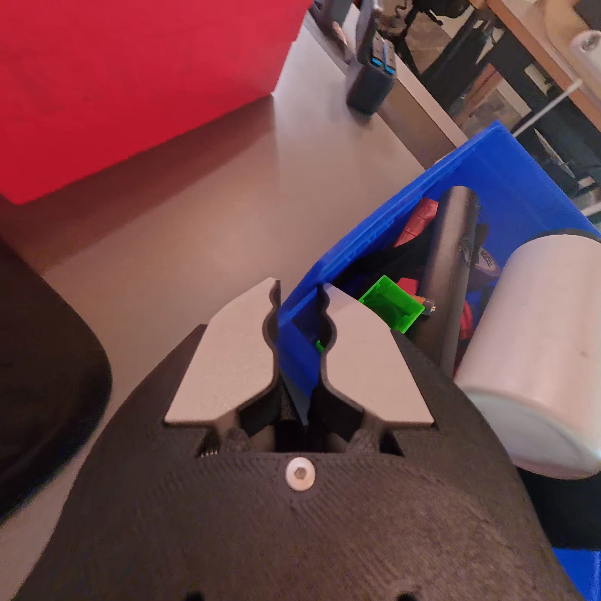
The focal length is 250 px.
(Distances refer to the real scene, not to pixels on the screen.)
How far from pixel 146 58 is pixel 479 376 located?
10.35 inches

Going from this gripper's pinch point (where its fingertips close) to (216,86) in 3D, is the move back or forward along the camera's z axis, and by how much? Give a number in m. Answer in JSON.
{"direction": "forward", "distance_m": 0.059}

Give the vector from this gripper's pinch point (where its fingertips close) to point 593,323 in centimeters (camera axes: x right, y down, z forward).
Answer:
(17.5, 2.2, 0.6)

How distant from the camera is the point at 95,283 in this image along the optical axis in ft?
0.51

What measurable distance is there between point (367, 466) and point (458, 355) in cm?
18.4

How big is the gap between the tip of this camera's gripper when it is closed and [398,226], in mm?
132

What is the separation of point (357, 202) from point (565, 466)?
0.26m

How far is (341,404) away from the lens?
6.9cm

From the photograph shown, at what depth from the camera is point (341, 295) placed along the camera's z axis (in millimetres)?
113

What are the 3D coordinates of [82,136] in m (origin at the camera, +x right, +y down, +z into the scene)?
(-0.129, -0.097, 0.148)

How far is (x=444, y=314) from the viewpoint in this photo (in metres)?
0.16

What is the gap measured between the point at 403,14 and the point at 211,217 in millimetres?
3279

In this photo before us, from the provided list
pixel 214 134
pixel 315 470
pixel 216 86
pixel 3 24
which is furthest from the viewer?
pixel 214 134

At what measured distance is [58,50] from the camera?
0.361ft

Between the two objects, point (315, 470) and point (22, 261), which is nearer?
point (315, 470)

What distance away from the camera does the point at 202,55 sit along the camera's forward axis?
0.559ft

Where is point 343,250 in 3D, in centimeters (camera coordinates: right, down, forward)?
(2.2, -2.5, 12.7)

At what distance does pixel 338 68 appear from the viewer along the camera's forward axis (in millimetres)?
362

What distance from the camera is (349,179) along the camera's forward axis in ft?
0.94

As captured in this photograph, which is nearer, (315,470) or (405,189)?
(315,470)

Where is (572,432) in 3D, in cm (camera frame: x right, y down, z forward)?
(12.7, 6.2, 11.8)

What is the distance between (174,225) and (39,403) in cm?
12.8

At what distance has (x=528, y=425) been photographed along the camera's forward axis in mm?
130

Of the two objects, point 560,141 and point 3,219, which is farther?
point 560,141

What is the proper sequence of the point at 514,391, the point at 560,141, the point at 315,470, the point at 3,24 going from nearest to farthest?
the point at 315,470
the point at 3,24
the point at 514,391
the point at 560,141

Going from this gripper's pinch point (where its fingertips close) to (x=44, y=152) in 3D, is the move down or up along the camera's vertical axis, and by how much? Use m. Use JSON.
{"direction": "up", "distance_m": 0.073}

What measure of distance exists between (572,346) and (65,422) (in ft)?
0.87
